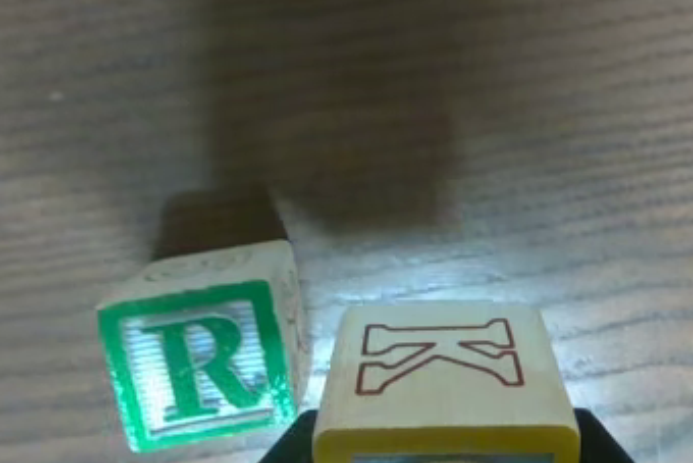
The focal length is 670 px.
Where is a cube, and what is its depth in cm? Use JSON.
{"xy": [449, 443], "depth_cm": 7.1}
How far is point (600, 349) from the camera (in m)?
0.15
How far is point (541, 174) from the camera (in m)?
0.14
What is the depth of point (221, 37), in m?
0.13
